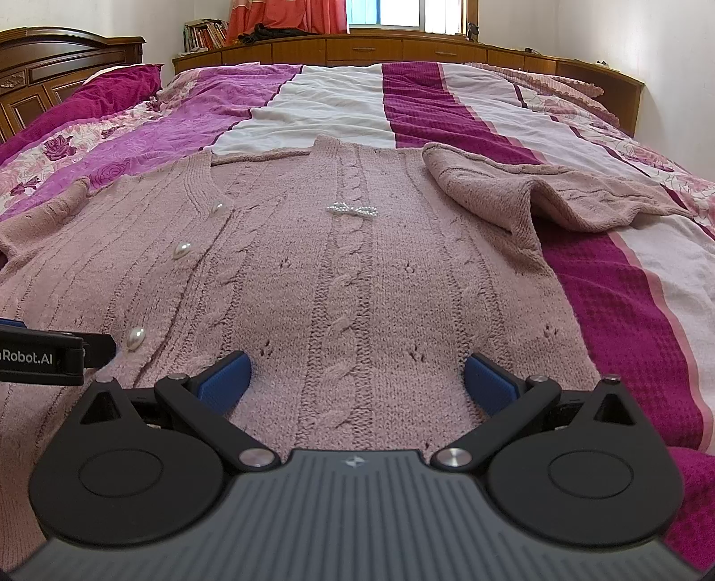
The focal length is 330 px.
The z-distance from the camera to the pearl bow @ (x=353, y=210) is 0.234 meters.
The wooden ledge @ (x=402, y=45) has a depth from the camera of 1.935 meters.
From where the picture was taken, point (x=242, y=16) is about 1.856 meters away.
The distance from the camera to point (x=559, y=338) is 0.135 meters.
Looking at point (x=410, y=435) and point (x=224, y=46), the camera sits closer to point (x=410, y=435).
Point (x=586, y=401) appears at a camera distance of 0.067 meters.
In this image, the depth of point (x=584, y=296) is roughly 0.165 meters.
Point (x=387, y=278) appears at a camera distance of 0.176 meters.
